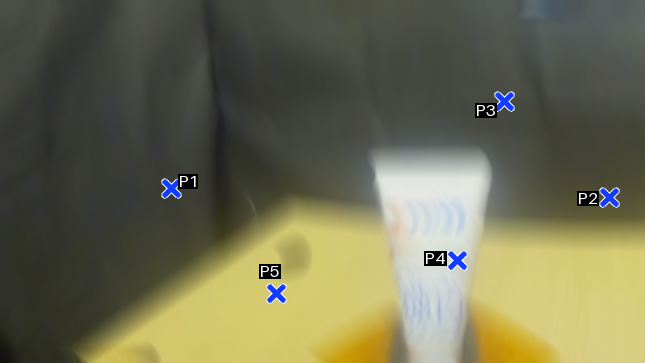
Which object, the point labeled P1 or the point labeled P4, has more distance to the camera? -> Looks like the point labeled P1.
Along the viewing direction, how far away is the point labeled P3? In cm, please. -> Around 40.6 centimetres.
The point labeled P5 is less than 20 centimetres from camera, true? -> No
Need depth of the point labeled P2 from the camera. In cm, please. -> It's 32.5 centimetres away.
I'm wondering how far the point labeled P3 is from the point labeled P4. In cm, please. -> approx 41.4 centimetres
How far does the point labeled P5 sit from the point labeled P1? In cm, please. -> Around 64.1 centimetres, point to point.
